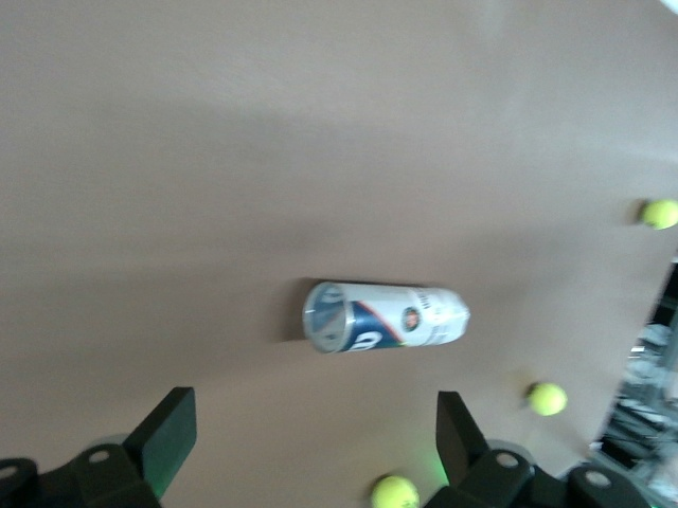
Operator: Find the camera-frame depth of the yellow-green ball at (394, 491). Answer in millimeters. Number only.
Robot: 655
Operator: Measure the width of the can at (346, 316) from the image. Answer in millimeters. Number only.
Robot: 69
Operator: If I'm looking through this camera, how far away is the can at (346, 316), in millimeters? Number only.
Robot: 410
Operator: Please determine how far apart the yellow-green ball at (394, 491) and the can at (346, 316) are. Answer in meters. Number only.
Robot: 0.41
